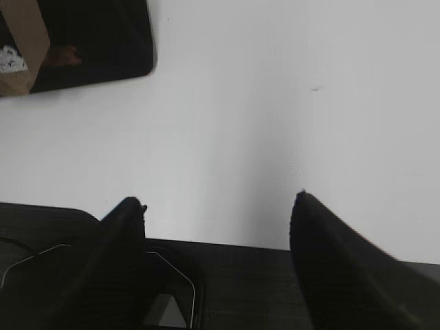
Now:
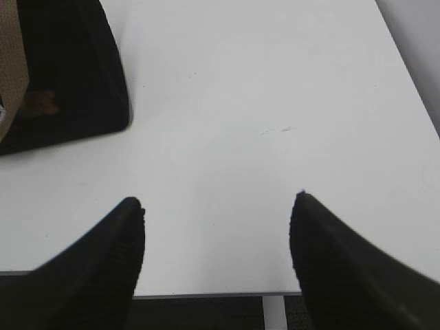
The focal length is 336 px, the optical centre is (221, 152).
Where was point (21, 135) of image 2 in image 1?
[47, 80]
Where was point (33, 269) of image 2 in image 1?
[72, 208]
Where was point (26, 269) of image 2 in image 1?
[67, 207]
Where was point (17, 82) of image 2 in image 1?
[39, 44]
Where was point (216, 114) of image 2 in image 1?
[243, 63]
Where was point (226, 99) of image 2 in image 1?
[256, 44]
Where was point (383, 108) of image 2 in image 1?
[425, 72]
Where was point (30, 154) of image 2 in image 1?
[57, 93]
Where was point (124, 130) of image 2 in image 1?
[148, 74]
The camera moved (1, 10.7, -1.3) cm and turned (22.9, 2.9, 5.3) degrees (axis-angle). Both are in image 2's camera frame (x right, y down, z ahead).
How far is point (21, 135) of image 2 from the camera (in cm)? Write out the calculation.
In image 1: (47, 80)
Lens distortion: small
Corrected for the turn = (47, 80) rotated by (-22.9, -2.9, -5.3) degrees = (24, 234)
Disparity in y = 234 − 135 = 99 px
Pixels from centre = 234 − 152 = 82 px
Depth = (focal length × move down − pixels from centre × move ahead) ÷ disparity = (336 × 10.7 − 82 × (-1.3)) ÷ 99 = (3595.2 − (-106.6)) ÷ 99 = 3701.8 ÷ 99 = 37.4 cm
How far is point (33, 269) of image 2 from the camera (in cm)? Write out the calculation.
In image 1: (72, 208)
Lens distortion: small
Corrected for the turn = (72, 208) rotated by (-22.9, -2.9, -5.3) degrees = (36, 388)
Disparity in y = 388 − 269 = 119 px
Pixels from centre = 388 − 152 = 236 px
Depth = (focal length × move down − pixels from centre × move ahead) ÷ disparity = (336 × 10.7 − 236 × (-1.3)) ÷ 119 = (3595.2 − (-306.8)) ÷ 119 = 3902 ÷ 119 = 32.8 cm
